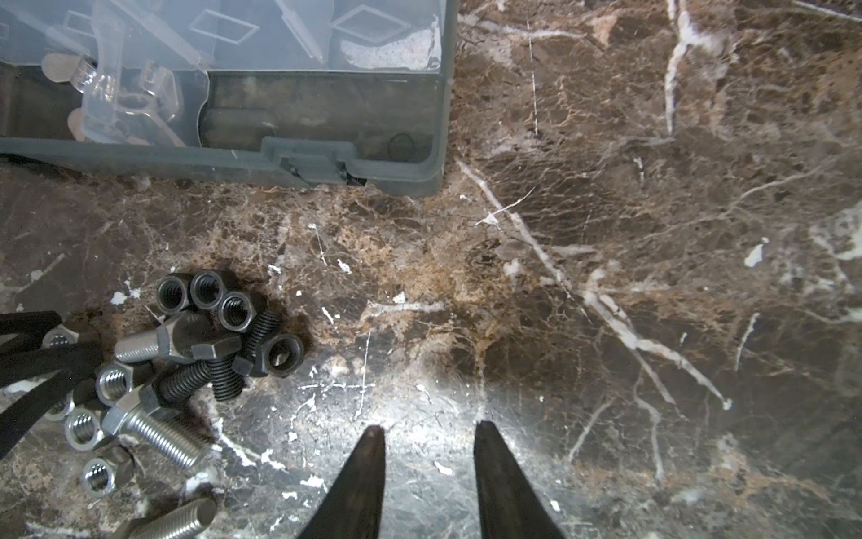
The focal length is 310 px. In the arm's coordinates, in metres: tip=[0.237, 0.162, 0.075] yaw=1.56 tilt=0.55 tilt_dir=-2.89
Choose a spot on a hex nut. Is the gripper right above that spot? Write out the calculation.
Hex nut: at (109, 470)
Spot straight below the gripper: (448, 377)
Offset right in the image: about -0.192 m
Offset up in the image: about -0.051 m
Image right, in the arm's axes = (cos(yaw), sin(yaw)) = (cos(1.56), sin(1.56)) = (0.011, 1.000)
Image up, in the arm's axes = (-sin(yaw), cos(yaw)) = (-1.000, 0.011)
Move = offset right * image right + offset up * image up = -0.192 * (0.011, 1.000) + (-0.051) * (-1.000, 0.011) = (0.049, -0.193) m
Goal = tip + move = (0.237, 0.162) + (0.049, -0.193) = (0.286, -0.031) m
Length of the move = sqrt(0.049^2 + (-0.193)^2) = 0.199 m
Lined up (within 0.02 m)? 0.199 >= 0.02, so no
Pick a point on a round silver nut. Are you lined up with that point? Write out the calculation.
Round silver nut: at (240, 306)
Spot straight below the gripper: (448, 377)
Offset right in the image: about -0.116 m
Offset up in the image: about 0.035 m
Image right, in the arm's axes = (cos(yaw), sin(yaw)) = (cos(1.56), sin(1.56)) = (0.011, 1.000)
Image up, in the arm's axes = (-sin(yaw), cos(yaw)) = (-1.000, 0.011)
Move = offset right * image right + offset up * image up = -0.116 * (0.011, 1.000) + 0.035 * (-1.000, 0.011) = (-0.036, -0.116) m
Goal = tip + move = (0.237, 0.162) + (-0.036, -0.116) = (0.201, 0.046) m
Length of the move = sqrt((-0.036)^2 + (-0.116)^2) = 0.121 m
Lined up (within 0.02 m)? 0.121 >= 0.02, so no
